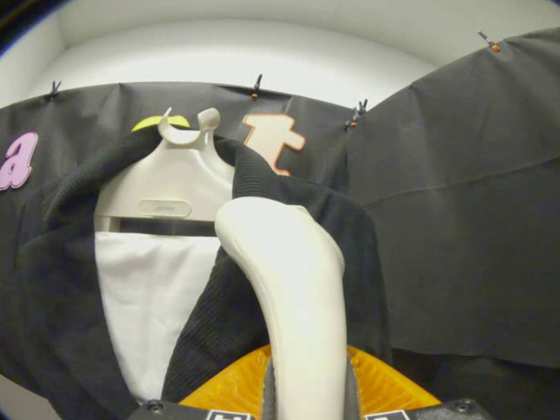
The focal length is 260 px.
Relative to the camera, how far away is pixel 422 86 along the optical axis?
513mm

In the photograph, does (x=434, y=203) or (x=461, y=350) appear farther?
(x=434, y=203)

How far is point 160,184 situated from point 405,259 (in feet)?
1.535

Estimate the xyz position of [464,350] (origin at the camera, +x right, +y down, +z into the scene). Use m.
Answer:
(0.313, 0.270, 0.300)

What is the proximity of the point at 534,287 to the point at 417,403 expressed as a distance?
1.209 ft

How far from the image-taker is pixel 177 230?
0.644 feet

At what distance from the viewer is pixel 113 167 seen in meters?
0.197

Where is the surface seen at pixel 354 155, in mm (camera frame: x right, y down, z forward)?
(208, -185, 722)

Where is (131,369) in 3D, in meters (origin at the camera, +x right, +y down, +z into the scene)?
(-0.121, 0.129, 0.135)

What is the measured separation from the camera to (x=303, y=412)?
70 mm

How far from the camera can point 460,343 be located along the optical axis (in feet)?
1.021

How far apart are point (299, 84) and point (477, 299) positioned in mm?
862

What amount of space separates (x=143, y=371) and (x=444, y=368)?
488mm

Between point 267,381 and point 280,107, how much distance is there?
792mm

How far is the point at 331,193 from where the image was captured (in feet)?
0.824

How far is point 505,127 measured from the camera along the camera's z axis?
0.308 meters

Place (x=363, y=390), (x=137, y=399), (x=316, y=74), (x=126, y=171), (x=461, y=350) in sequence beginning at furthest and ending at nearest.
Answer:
(x=316, y=74)
(x=461, y=350)
(x=126, y=171)
(x=137, y=399)
(x=363, y=390)

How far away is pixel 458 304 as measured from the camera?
1.127ft

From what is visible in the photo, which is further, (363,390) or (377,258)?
(377,258)

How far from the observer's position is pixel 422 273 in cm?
43.1

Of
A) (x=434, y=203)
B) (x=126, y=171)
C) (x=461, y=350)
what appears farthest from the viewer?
(x=434, y=203)

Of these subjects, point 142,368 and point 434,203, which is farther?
point 434,203

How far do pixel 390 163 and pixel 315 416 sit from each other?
0.606m
